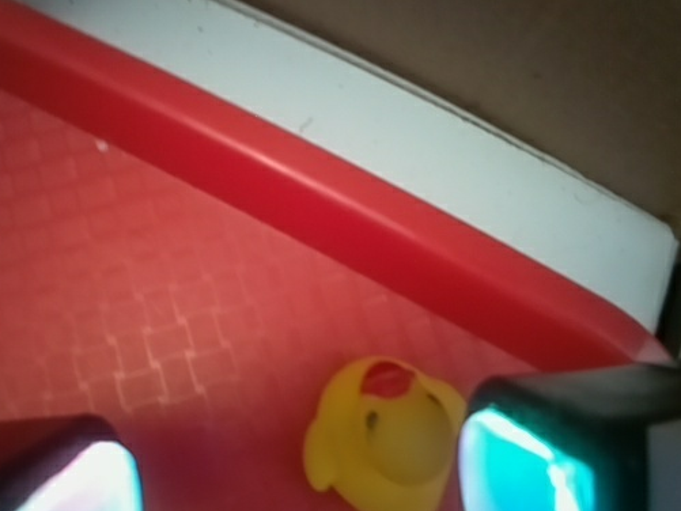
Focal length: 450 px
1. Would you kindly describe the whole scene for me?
A yellow toy duck with a red beak sits on a red surface with a woven-looking texture, which has a smooth raised red rim. Beyond the rim are a white strip and a brownish area. Two dark gripper fingers with bright, shiny inner faces show at the lower left and lower right.
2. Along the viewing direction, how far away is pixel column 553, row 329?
Pixel column 553, row 329 is at a depth of 10.0 cm.
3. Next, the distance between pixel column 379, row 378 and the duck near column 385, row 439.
The distance from pixel column 379, row 378 to the duck near column 385, row 439 is 1.2 cm.
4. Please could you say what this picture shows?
It shows a close view of a small yellow toy duck on a red textured surface, with parts of a gripper at the lower edges.
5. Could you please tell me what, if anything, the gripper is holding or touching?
Nothing is clearly held.
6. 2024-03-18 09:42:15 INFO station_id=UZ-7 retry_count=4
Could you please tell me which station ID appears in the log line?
UZ-7
